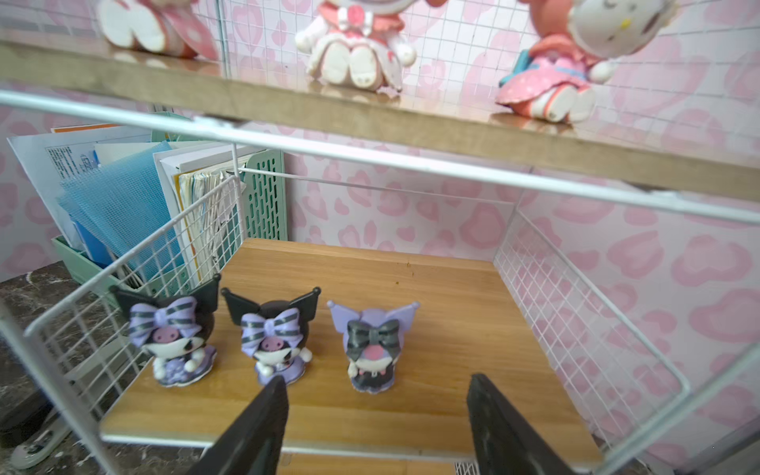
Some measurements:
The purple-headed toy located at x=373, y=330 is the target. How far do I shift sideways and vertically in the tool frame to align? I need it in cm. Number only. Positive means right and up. -0.3, -2.1
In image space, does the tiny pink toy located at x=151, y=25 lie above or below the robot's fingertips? above
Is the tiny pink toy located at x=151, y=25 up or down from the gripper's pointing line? up
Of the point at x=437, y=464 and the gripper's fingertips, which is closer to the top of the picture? the gripper's fingertips
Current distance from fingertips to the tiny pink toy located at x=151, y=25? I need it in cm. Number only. 13.6
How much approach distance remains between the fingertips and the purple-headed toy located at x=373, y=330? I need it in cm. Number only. 4.8
